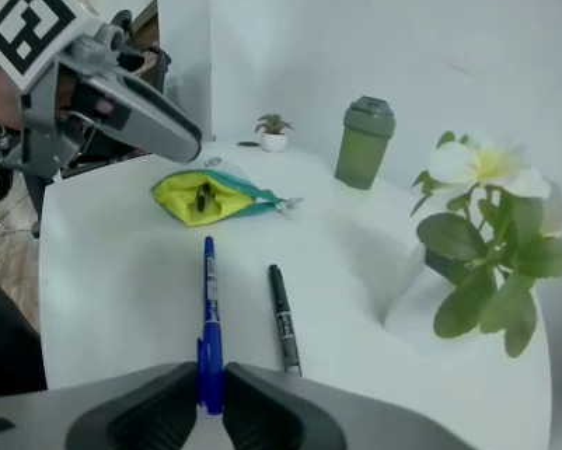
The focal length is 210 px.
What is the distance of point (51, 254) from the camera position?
0.463ft

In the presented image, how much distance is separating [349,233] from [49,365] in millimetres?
327

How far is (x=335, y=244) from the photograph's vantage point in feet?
0.815

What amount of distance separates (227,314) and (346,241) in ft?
0.556

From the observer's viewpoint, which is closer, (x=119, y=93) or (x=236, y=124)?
(x=119, y=93)

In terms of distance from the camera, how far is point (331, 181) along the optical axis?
428mm

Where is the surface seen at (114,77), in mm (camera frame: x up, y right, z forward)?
(126, -120, 121)

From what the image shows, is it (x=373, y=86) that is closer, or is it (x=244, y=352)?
(x=244, y=352)

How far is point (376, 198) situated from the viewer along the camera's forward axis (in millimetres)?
400

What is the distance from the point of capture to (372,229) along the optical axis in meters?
0.297

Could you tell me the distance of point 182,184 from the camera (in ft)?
0.728

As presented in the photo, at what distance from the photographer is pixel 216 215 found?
23.4 centimetres

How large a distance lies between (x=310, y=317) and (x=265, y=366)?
5.5cm

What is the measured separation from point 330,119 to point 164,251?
606mm

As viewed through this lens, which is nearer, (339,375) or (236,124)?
(339,375)

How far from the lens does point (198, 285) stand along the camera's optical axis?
0.160 m

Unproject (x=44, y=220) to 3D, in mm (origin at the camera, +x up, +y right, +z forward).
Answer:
(22, -326, 182)
